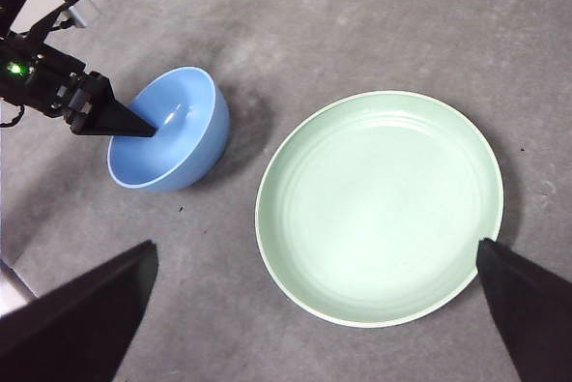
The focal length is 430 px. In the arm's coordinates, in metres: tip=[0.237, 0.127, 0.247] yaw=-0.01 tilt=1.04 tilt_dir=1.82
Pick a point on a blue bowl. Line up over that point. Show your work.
Blue bowl: pixel (169, 134)
Going straight down, the gripper lands at: (444, 373)
Error right in the image ≈ -0.255 m
Error up in the image ≈ 0.242 m
Image right, in the arm's axes = (cos(yaw), sin(yaw)) = (cos(-0.01), sin(-0.01)) = (1.000, -0.010)
Image up, in the arm's axes = (-sin(yaw), cos(yaw)) = (0.010, 1.000)
Move = error right × image right + error up × image up = -0.255 × (1.000, -0.010) + 0.242 × (0.010, 1.000) = (-0.253, 0.245) m
Target = tip + move = (0.237, 0.127) + (-0.253, 0.245) = (-0.016, 0.372) m
Length of the move = √((-0.253)² + 0.245²) = 0.352 m
Already lined up (within 0.02 m)? 0.352 ≥ 0.02, so no
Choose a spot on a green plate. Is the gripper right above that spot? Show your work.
Green plate: pixel (381, 202)
Going straight down, the gripper lands at: (444, 373)
Error right in the image ≈ -0.029 m
Error up in the image ≈ 0.128 m
Image right, in the arm's axes = (cos(yaw), sin(yaw)) = (cos(-0.01), sin(-0.01)) = (1.000, -0.010)
Image up, in the arm's axes = (-sin(yaw), cos(yaw)) = (0.010, 1.000)
Move = error right × image right + error up × image up = -0.029 × (1.000, -0.010) + 0.128 × (0.010, 1.000) = (-0.028, 0.128) m
Target = tip + move = (0.237, 0.127) + (-0.028, 0.128) = (0.209, 0.255) m
Length of the move = √((-0.028)² + 0.128²) = 0.131 m
Lined up (within 0.02 m)? 0.131 ≥ 0.02, so no
